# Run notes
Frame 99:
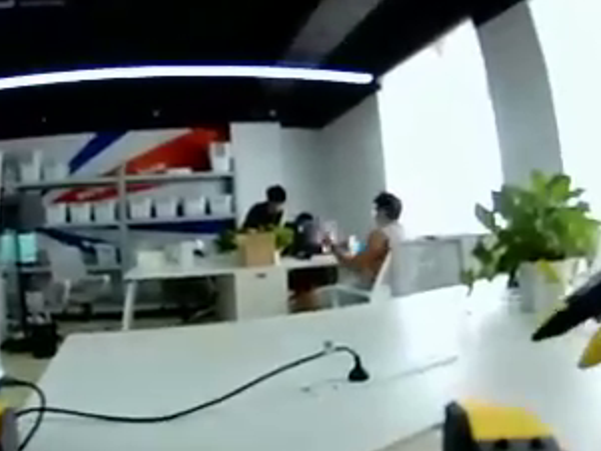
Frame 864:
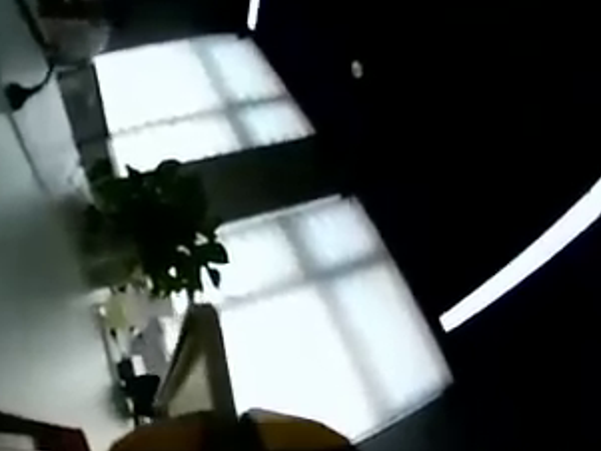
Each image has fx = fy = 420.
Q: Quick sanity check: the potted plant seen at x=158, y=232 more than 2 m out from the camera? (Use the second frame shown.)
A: no
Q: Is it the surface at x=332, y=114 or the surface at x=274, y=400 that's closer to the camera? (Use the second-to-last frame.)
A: the surface at x=274, y=400
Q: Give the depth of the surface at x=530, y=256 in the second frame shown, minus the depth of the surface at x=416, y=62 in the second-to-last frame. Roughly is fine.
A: -2.0 m
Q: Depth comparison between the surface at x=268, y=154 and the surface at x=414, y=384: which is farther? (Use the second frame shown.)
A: the surface at x=268, y=154
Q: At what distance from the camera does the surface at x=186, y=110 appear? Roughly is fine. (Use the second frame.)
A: approx. 3.5 m
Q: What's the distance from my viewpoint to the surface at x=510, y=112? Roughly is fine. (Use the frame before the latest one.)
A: approx. 2.8 m
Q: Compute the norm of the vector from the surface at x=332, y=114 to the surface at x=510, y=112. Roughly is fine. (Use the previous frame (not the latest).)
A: approx. 3.1 m
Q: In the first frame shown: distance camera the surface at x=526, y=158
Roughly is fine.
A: approx. 2.7 m
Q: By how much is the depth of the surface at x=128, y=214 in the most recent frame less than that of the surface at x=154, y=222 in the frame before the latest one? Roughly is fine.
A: 3.8 m
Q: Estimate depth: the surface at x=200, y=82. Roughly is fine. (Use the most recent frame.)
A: approx. 3.8 m
